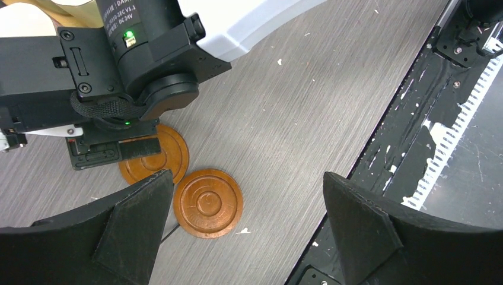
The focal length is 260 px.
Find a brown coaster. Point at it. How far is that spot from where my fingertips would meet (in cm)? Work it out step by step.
Where the fingertips would meet: pixel (247, 175), depth ≈ 14.9 cm
Brown coaster: pixel (208, 196), depth ≈ 40.6 cm
Ahead = object depth - fingertip depth = 40.6 - 14.9 = 25.7 cm
Right of the fingertips ≈ -6.5 cm
Down from the fingertips ≈ 6.4 cm
Distance = √(ahead² + right² + down²) = √(25.7² + (-6.5)² + 6.4²) = 27.3 cm
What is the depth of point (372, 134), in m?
0.427
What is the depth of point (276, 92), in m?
0.419
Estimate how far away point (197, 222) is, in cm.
40.2
